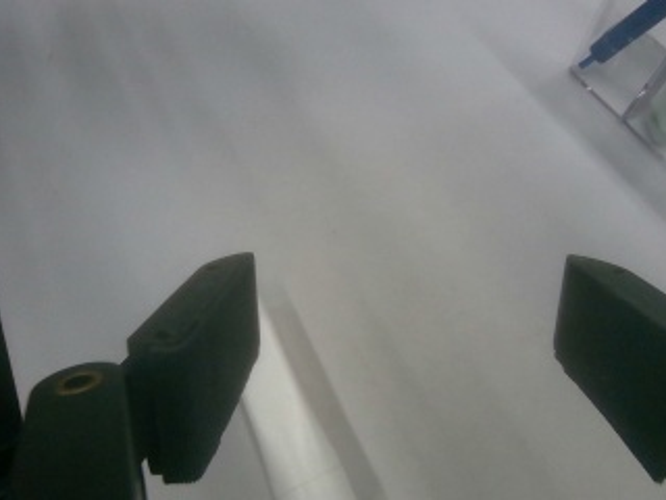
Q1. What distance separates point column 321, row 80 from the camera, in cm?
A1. 24.5 cm.

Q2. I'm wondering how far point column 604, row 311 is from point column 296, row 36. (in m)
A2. 0.235 m.

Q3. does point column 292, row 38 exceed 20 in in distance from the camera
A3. No.

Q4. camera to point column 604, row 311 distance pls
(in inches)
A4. 3.1 in.

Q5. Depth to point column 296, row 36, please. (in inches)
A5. 10.2 in.

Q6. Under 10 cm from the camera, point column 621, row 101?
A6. No.

